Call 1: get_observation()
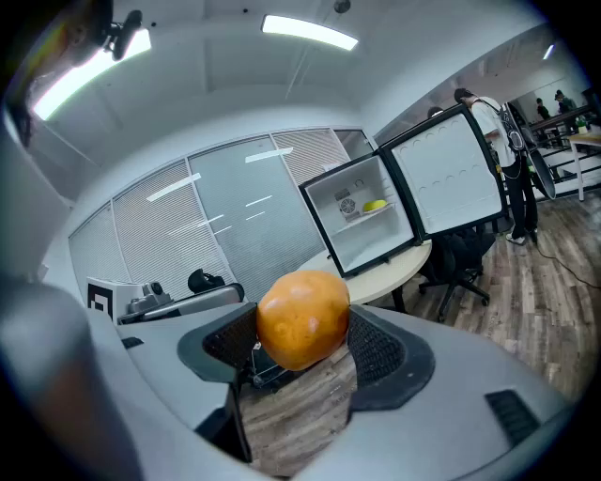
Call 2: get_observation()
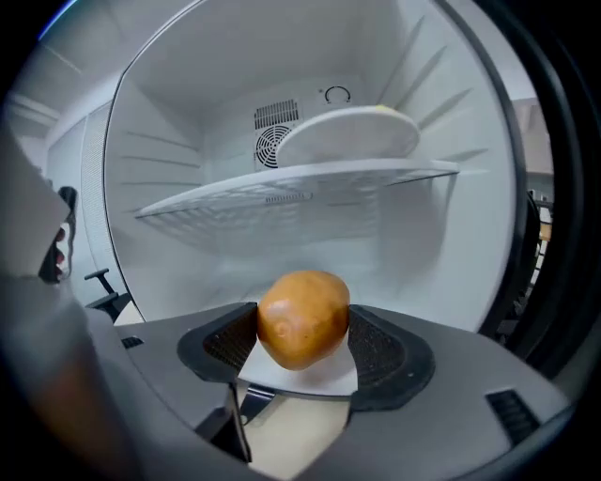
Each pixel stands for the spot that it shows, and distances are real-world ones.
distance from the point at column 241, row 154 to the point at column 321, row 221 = 21 cm.
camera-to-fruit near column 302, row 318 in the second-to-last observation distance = 8 cm.
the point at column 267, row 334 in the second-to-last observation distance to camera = 8 cm.
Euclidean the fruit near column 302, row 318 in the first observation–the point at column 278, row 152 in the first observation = 204 cm.
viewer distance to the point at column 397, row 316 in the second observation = 6 cm.
